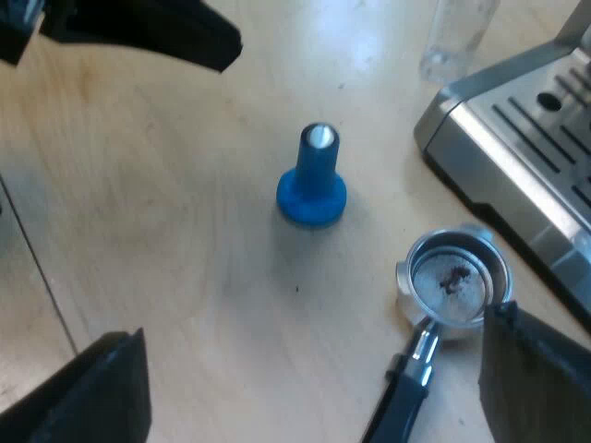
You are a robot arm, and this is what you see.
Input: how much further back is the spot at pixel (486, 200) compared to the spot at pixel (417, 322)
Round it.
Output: 7 centimetres.
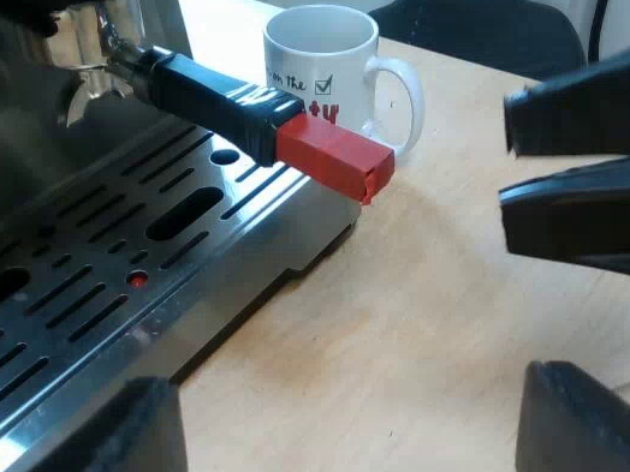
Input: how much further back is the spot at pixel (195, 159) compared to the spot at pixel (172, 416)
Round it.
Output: 35 centimetres.
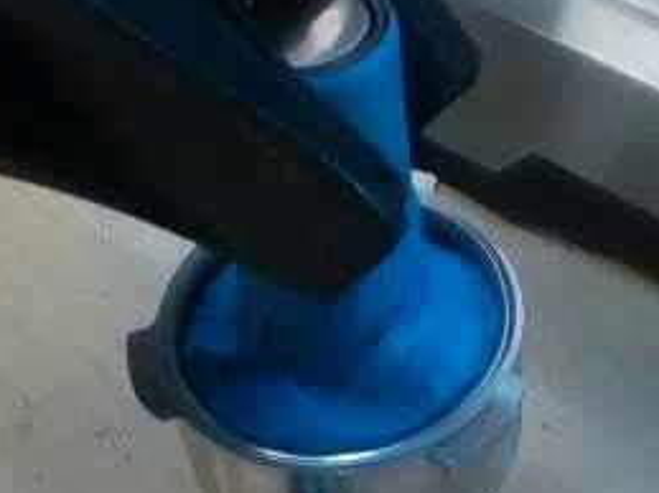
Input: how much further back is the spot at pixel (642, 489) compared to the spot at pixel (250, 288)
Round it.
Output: 7 centimetres.
